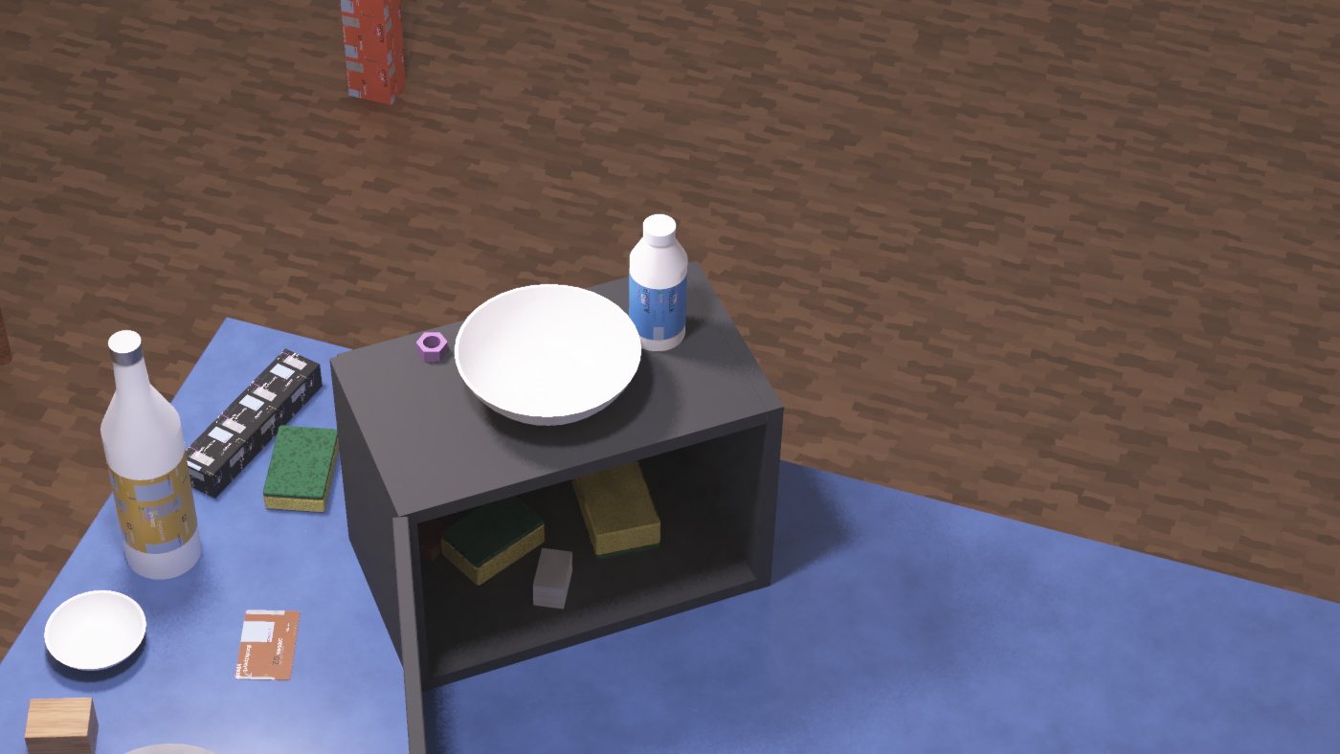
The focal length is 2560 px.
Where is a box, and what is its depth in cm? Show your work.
Pixel: (252, 421)
Opposite edges: (232, 403), (271, 440)
Size in pixels = √((271 − 232)² + (440 − 403)²) = 54 px
Physical size ≈ 5.6 cm
Distance = focal length × physical size / size in pixels = 2560 × 5.6 / 54 = 265.5 cm
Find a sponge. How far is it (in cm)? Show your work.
Pixel: (301, 469)
Opposite edges: (270, 461), (332, 475)
Size in pixels = √((332 − 270)² + (475 − 461)²) = 64 px
Physical size ≈ 6.7 cm
Distance = focal length × physical size / size in pixels = 2560 × 6.7 / 64 = 268.0 cm
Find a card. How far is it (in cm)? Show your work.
Pixel: (267, 645)
Opposite edges: (241, 641), (294, 648)
Size in pixels = √((294 − 241)² + (648 − 641)²) = 53 px
Physical size ≈ 5.3 cm
Distance = focal length × physical size / size in pixels = 2560 × 5.3 / 53 = 256.0 cm
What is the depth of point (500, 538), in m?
2.560
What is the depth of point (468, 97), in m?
4.513
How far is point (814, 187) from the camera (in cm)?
436.5
